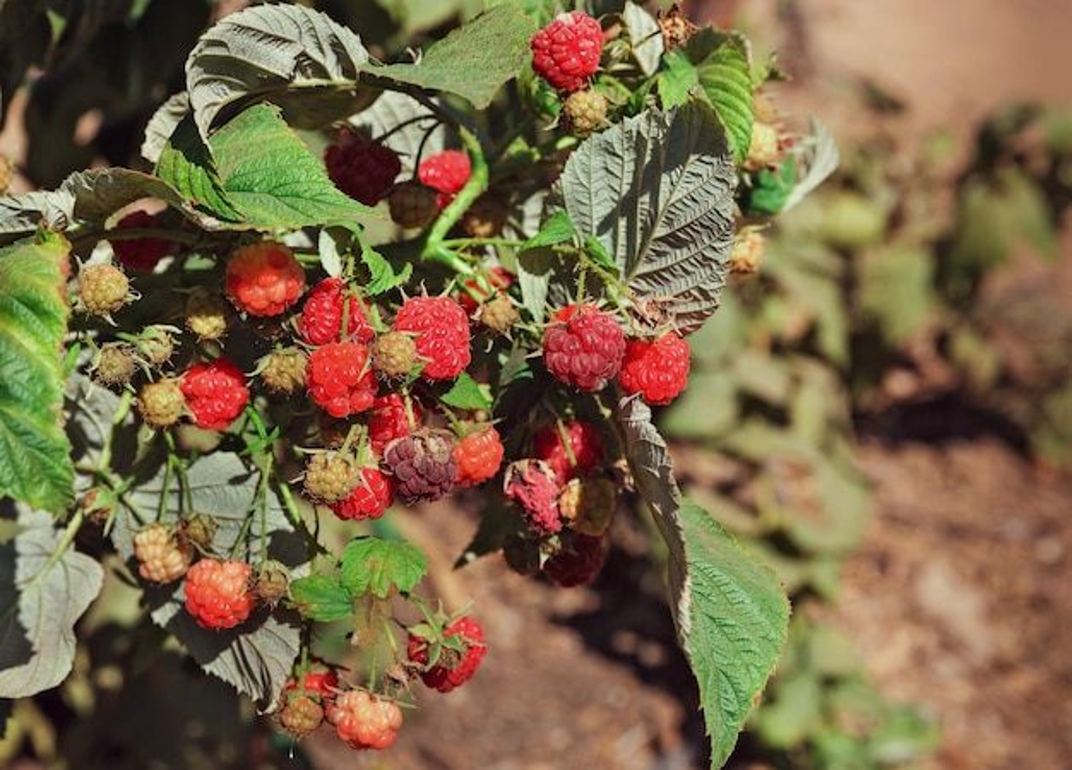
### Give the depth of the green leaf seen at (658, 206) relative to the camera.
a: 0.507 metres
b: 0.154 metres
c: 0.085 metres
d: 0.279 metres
a

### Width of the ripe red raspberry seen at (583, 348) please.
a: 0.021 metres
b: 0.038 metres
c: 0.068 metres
a

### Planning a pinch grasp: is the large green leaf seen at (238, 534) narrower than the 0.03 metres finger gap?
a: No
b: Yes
a

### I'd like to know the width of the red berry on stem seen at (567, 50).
0.018 metres

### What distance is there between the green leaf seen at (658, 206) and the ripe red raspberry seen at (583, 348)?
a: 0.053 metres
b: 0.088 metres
a

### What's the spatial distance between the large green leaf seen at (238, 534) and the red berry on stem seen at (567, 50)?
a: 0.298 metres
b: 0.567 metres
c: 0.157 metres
c

